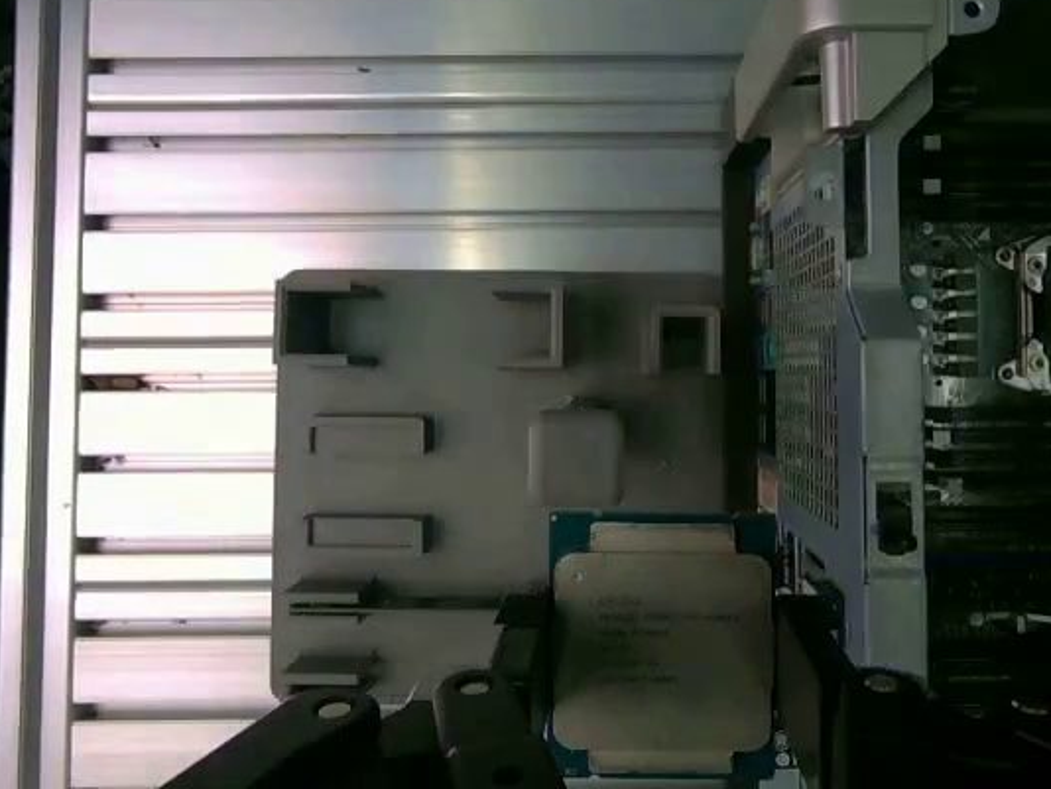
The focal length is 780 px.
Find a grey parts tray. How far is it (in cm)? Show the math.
Location: (457, 406)
Edges: (275, 485), (724, 490)
Span in pixels = √((724 − 275)² + (490 − 485)²) = 449 px
True span ≈ 21.5 cm
Depth = focal length × true span / span in pixels = 780 × 21.5 / 449 = 37.3 cm
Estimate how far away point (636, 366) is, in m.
0.38
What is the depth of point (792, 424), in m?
0.30
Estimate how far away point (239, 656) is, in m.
0.38
